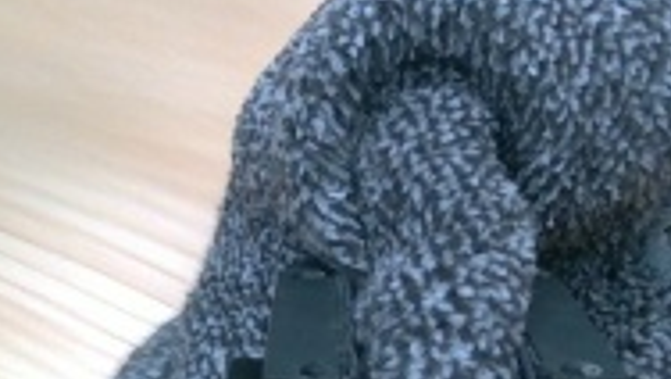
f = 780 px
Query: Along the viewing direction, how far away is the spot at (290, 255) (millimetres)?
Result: Looks like 102 millimetres.
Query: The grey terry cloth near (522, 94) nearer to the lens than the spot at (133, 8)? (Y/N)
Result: Y
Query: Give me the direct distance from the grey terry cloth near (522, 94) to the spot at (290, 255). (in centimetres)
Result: approx 3.6 centimetres
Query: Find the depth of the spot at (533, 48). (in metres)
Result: The depth is 0.096 metres.
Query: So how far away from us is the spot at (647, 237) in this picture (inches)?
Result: I'd estimate 4.2 inches.
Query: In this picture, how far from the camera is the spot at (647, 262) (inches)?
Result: Around 4.3 inches.
